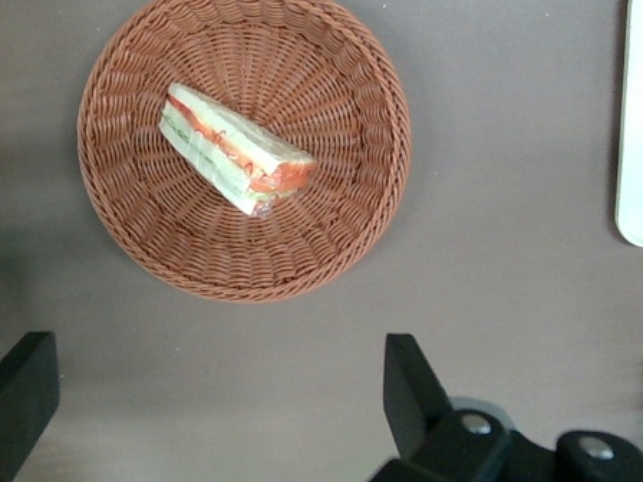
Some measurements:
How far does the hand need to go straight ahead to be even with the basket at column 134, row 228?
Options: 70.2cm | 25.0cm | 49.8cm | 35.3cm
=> 35.3cm
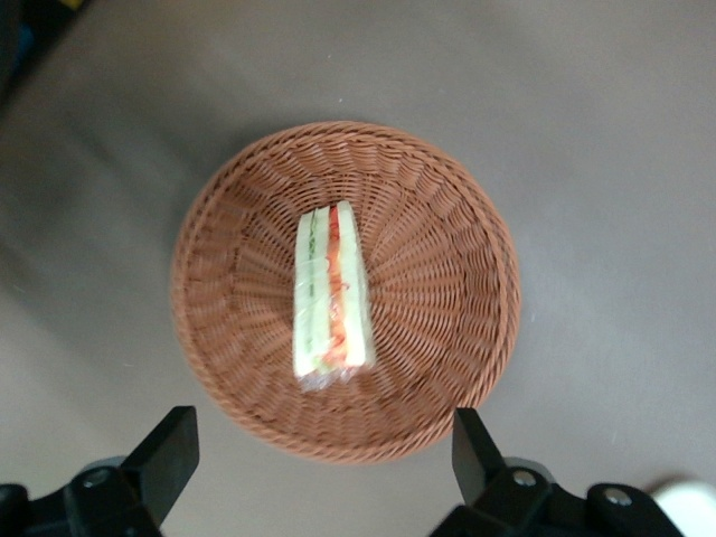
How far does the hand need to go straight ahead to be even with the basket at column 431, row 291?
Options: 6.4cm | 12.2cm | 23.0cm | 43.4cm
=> 23.0cm
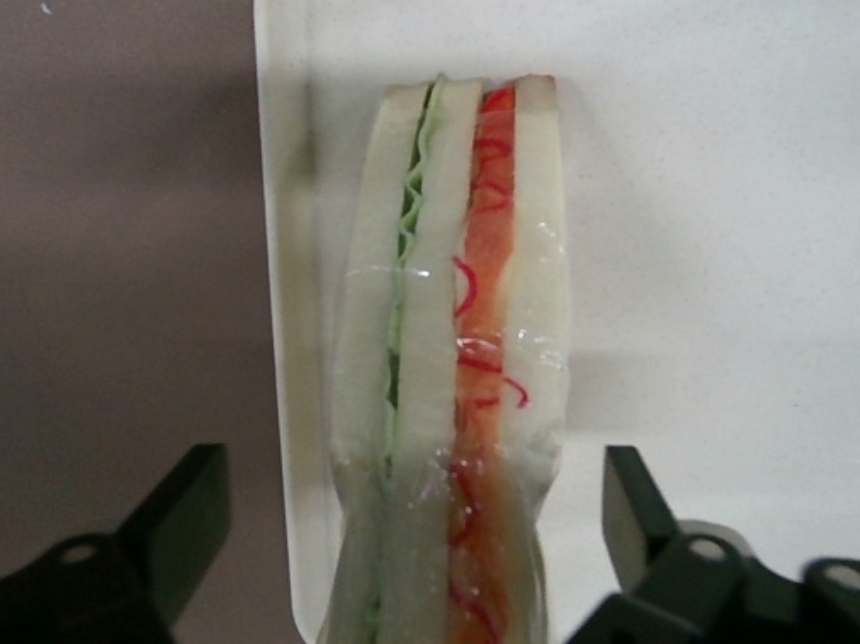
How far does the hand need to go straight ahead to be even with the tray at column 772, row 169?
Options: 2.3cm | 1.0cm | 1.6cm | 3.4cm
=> 3.4cm
